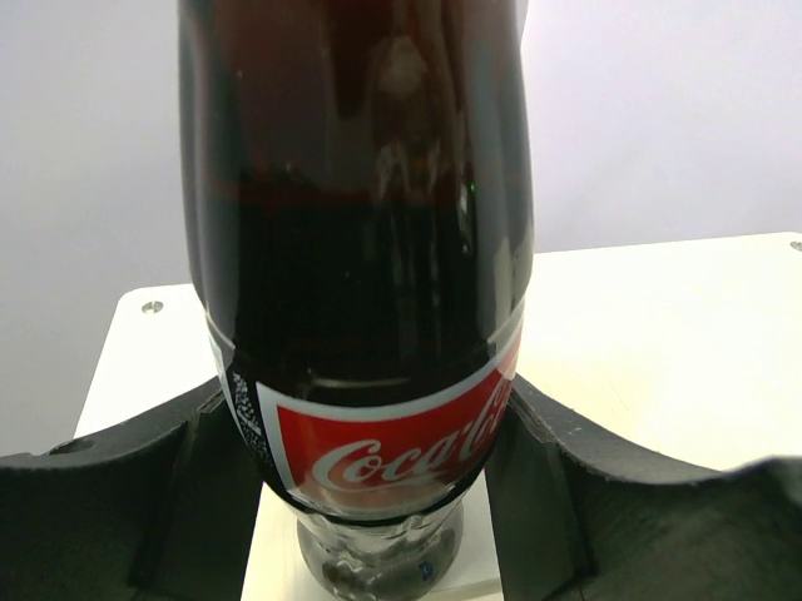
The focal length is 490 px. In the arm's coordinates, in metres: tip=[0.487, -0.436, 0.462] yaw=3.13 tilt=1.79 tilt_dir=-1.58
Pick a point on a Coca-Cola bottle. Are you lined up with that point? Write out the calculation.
Coca-Cola bottle: pixel (355, 149)
Where the gripper would land, going straight down: (374, 510)
Gap right in the image: about -0.003 m
Gap up in the image: about -0.048 m (measured parallel to the ground, though from here the point appears above the landing spot)
Image right, in the arm's axes = (cos(yaw), sin(yaw)) = (cos(3.13), sin(3.13)) = (-1.000, 0.012)
Image up, in the arm's axes = (-sin(yaw), cos(yaw)) = (-0.012, -1.000)
Move = gap right * image right + gap up * image up = -0.003 * (-1.000, 0.012) + (-0.048) * (-0.012, -1.000) = (0.004, 0.048) m
New position = tip + move = (0.487, -0.436) + (0.004, 0.048) = (0.491, -0.388) m
Length of the move = sqrt(0.004^2 + 0.048^2) = 0.048 m
Lined up (within 0.02 m)? 0.048 >= 0.02, so no
